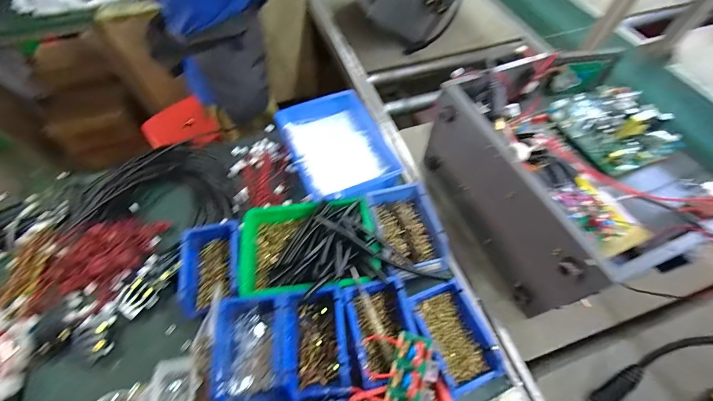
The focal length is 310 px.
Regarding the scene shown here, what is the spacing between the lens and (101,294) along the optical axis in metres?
0.573

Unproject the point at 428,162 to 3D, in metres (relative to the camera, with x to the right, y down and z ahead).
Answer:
(0.177, -0.094, 0.751)

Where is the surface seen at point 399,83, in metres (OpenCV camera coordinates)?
(0.165, -0.450, 1.181)

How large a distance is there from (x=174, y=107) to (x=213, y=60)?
0.566 meters

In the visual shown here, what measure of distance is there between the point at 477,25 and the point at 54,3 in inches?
61.30

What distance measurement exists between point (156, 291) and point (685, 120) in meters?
1.531

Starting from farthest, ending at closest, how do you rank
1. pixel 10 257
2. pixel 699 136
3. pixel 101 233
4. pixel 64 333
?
pixel 699 136 → pixel 10 257 → pixel 101 233 → pixel 64 333

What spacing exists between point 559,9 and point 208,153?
4.884ft

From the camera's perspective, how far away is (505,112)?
568mm

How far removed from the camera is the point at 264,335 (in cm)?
53.5

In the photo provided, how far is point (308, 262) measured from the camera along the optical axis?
552mm

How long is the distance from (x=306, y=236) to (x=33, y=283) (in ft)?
1.843

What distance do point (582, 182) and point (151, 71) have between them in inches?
59.19

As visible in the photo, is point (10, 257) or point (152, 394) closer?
point (152, 394)

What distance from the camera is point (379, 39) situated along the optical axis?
122.9 cm

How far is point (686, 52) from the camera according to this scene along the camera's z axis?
1.078 m

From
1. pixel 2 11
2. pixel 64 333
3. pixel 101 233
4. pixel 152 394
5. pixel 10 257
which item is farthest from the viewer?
pixel 2 11

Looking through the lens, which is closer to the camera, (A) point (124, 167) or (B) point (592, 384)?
(B) point (592, 384)

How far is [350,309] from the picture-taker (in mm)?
506

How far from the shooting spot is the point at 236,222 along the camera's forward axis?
0.599 metres

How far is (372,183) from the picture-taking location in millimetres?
648

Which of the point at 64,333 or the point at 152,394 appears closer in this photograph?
the point at 152,394

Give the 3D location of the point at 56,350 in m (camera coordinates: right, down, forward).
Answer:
(-0.521, 0.261, 0.533)
